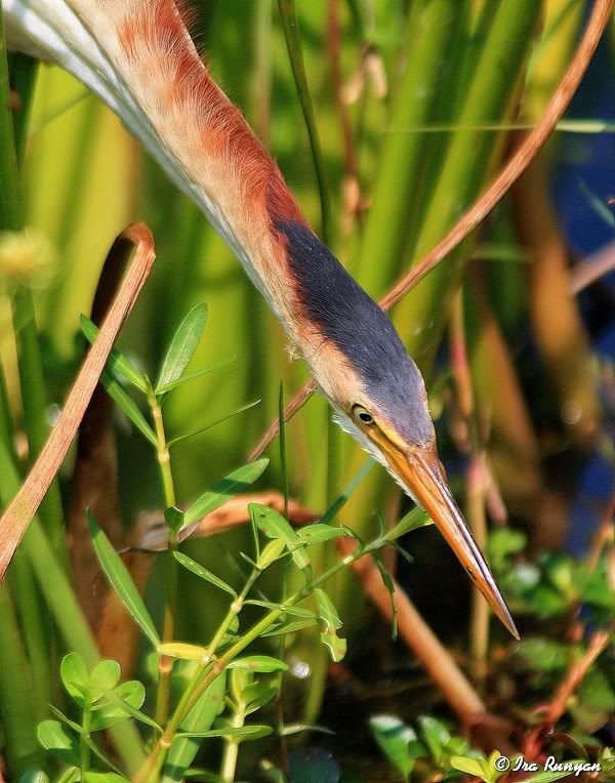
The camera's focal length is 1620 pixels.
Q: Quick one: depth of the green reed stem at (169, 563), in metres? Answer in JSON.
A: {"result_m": 0.299}
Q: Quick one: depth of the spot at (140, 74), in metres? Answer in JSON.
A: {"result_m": 0.341}
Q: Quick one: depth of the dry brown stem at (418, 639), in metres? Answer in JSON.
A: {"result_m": 0.383}
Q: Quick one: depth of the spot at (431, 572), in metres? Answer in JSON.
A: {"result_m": 0.468}
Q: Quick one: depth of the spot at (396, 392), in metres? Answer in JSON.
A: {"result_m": 0.304}
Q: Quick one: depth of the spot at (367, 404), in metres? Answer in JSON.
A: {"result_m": 0.309}
